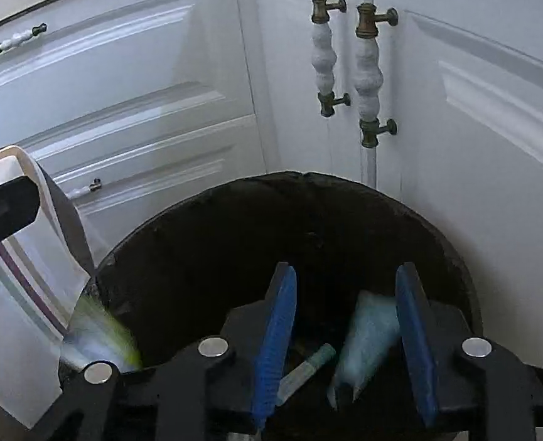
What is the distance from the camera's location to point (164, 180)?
76.1 cm

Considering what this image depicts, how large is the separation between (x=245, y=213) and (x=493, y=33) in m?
0.24

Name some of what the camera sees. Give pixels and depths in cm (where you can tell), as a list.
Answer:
- pale teal packet (368, 339)
- bin (170, 214): 31.9 cm

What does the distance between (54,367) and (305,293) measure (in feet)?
0.82

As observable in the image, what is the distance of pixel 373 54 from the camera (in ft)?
0.81

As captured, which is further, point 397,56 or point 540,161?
point 397,56

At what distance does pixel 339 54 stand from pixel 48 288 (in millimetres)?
349

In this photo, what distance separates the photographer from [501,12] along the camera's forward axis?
143 millimetres

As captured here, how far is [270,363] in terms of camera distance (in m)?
0.08

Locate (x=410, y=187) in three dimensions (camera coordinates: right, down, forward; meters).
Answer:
(0.114, -0.027, 0.304)

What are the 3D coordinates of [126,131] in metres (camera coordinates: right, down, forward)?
(-0.276, -0.157, 0.676)

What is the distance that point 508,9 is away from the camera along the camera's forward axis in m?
0.14

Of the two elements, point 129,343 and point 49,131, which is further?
point 49,131

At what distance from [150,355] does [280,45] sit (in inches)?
17.49

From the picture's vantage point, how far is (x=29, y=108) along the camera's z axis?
583mm

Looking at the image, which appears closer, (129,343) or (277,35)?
(129,343)

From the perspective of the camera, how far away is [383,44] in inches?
10.33

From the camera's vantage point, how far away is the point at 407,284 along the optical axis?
10.3cm
